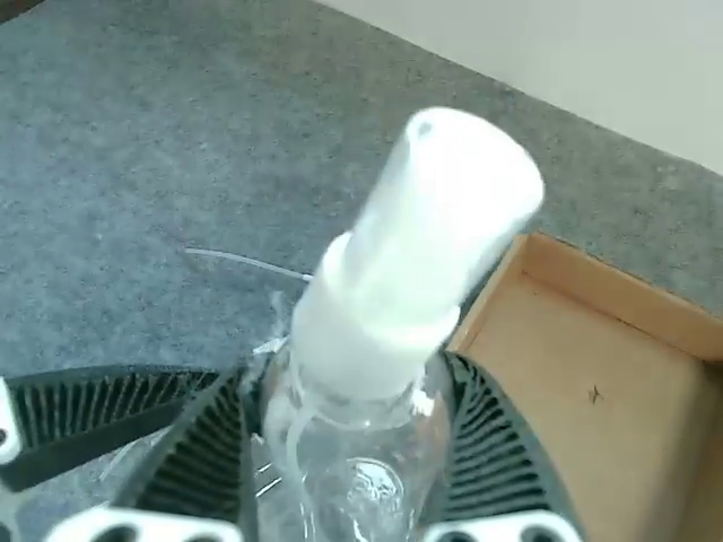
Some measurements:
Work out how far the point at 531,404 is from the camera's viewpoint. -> Roughly 0.304 meters.
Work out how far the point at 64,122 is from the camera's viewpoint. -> Roughly 0.442 meters.
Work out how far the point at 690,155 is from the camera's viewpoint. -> Roughly 0.398 meters.
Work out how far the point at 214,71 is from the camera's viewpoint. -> Roughly 0.473 meters.
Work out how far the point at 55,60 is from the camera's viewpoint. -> Roughly 0.487 meters.
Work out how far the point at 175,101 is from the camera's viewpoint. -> Roughly 0.453 meters.
